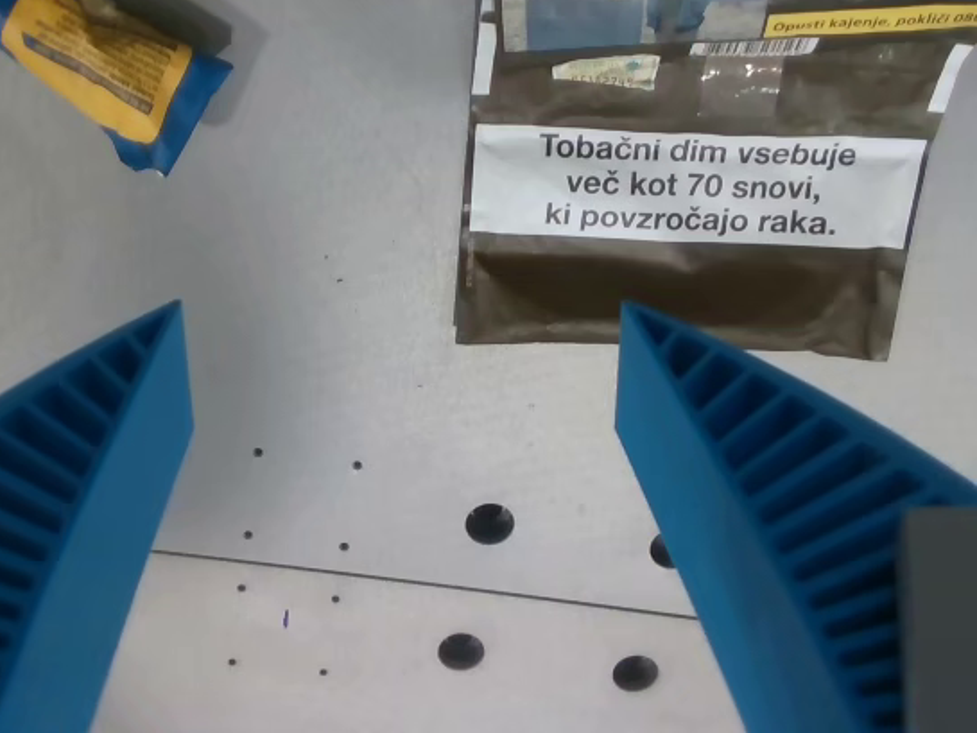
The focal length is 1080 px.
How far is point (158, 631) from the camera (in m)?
0.421
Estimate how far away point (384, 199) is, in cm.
34.8
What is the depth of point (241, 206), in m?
0.349
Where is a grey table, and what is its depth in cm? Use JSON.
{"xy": [350, 232], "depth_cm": 35.3}
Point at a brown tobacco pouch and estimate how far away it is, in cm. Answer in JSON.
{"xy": [691, 124], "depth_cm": 33.4}
